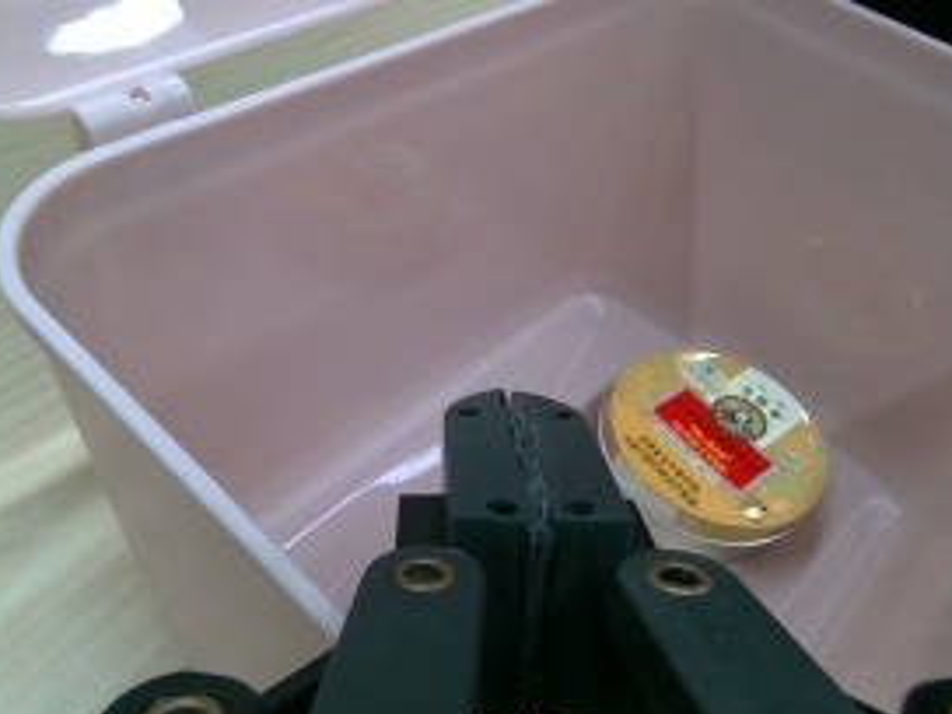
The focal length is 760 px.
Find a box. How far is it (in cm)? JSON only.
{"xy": [575, 187], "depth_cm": 26.6}
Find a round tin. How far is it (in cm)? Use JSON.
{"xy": [715, 446], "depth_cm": 23.5}
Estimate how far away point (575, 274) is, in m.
0.30
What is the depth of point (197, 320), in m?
0.18
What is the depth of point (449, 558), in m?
0.08
